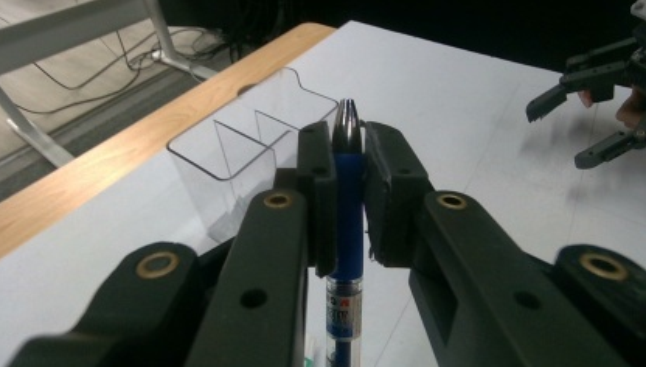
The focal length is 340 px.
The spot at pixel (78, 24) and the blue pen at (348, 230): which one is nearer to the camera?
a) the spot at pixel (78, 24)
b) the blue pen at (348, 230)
b)
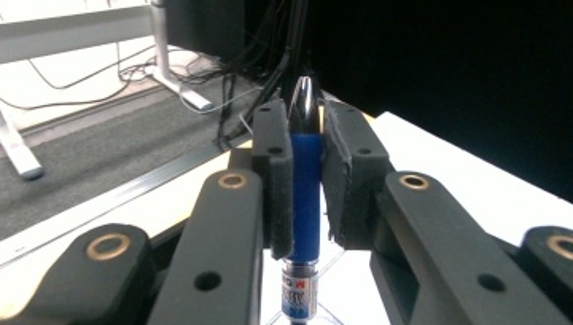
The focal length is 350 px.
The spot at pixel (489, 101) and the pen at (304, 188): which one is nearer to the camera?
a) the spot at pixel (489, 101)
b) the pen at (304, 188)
b)
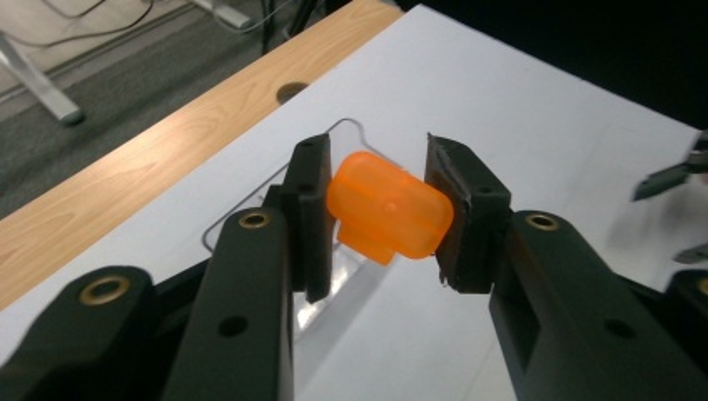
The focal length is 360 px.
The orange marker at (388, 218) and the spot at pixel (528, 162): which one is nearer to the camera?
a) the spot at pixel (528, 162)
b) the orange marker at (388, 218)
b)
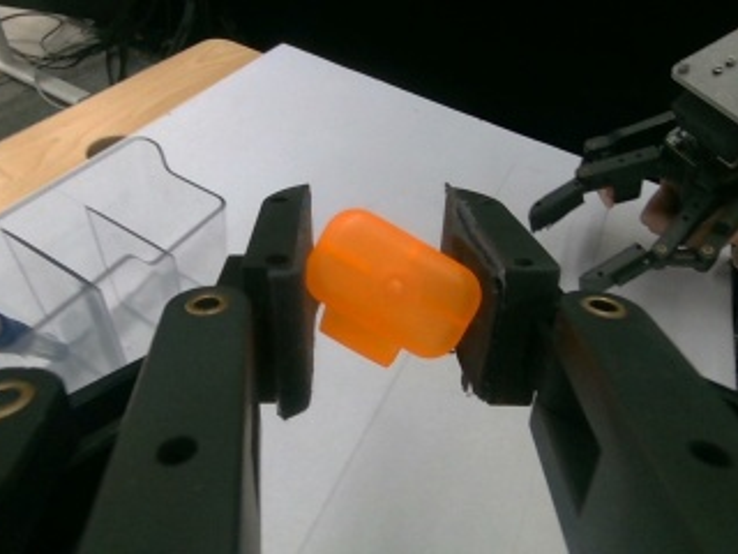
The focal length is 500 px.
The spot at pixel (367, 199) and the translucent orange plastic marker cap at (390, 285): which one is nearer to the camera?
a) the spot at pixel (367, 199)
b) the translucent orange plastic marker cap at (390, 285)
b)
